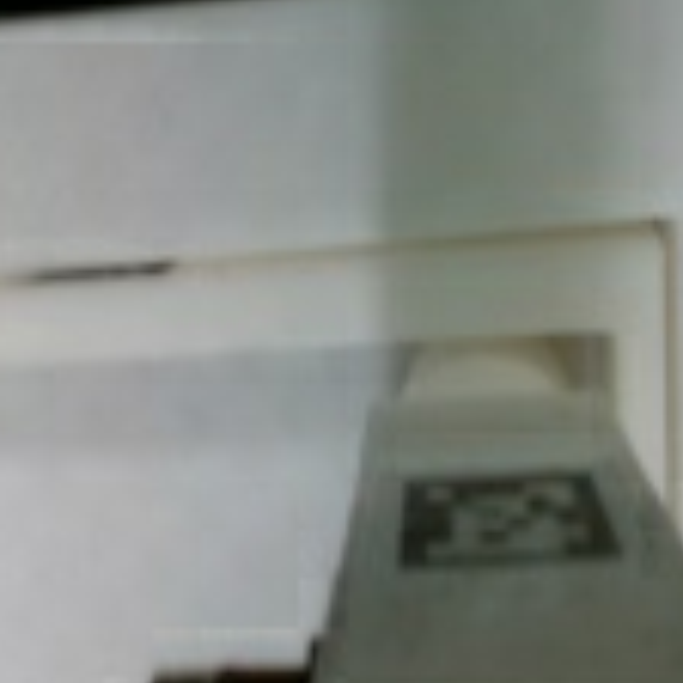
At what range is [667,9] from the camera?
119 millimetres

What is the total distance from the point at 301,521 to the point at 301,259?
38mm

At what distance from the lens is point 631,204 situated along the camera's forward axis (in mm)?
123

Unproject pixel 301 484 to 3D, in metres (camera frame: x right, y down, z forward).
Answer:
(-0.006, 0.013, 0.163)

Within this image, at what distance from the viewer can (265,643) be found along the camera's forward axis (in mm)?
168

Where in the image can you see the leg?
(521,625)

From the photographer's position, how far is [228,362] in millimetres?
163

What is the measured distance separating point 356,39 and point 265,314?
0.082 ft

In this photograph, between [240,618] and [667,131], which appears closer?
[667,131]

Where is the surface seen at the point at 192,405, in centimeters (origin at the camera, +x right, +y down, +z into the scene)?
(-2.5, 0.6, 16.5)

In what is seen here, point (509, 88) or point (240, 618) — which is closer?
point (509, 88)

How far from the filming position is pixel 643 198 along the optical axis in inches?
4.82

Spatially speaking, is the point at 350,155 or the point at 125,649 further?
the point at 125,649

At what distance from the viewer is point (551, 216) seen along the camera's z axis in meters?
0.125

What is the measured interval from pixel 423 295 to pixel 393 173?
0.010m

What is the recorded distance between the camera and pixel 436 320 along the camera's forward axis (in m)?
0.130

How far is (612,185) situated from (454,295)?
23 millimetres

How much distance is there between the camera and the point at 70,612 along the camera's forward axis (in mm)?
174
